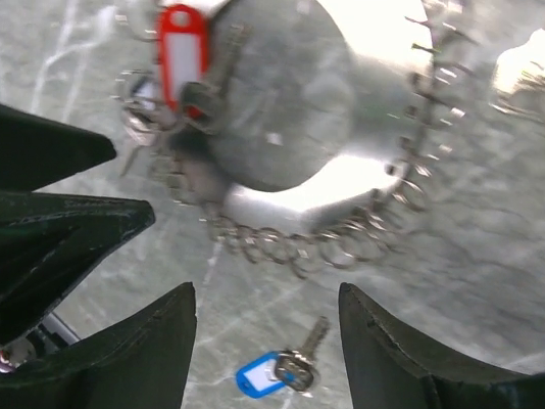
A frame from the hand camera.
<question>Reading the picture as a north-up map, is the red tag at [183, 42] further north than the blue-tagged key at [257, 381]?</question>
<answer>yes</answer>
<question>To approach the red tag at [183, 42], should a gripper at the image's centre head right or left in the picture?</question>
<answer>left</answer>
